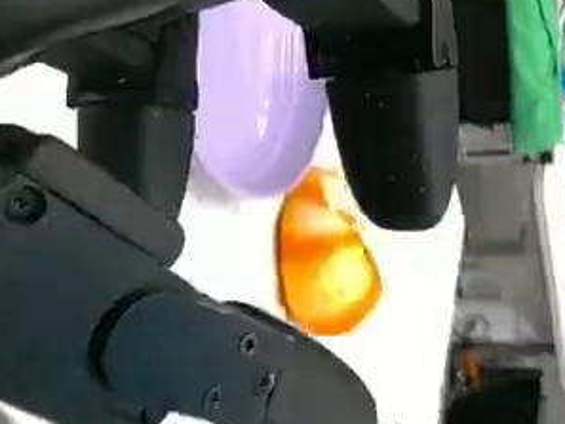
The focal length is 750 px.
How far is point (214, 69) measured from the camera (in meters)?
0.388

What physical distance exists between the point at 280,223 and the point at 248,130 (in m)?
0.066

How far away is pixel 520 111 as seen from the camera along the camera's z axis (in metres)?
1.077

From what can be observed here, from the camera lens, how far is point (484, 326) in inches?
118.37

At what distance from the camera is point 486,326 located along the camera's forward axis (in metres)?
3.002

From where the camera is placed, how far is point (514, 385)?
3.025 m

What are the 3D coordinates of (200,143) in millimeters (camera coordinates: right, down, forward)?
(-39, -34, 368)

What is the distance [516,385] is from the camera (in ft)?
9.909

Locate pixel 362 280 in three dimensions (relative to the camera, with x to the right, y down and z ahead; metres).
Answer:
(0.049, 0.041, 0.455)

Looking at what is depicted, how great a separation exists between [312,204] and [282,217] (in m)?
0.020

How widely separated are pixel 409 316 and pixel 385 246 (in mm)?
91

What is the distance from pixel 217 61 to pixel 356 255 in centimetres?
14.5

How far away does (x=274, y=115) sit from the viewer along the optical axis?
439 millimetres

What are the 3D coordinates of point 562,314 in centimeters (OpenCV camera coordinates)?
(53.9, 19.9, 142.4)

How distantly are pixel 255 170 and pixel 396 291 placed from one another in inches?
11.39

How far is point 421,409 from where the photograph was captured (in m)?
0.709

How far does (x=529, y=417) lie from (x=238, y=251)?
2830mm

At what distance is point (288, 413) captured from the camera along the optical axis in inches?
4.58
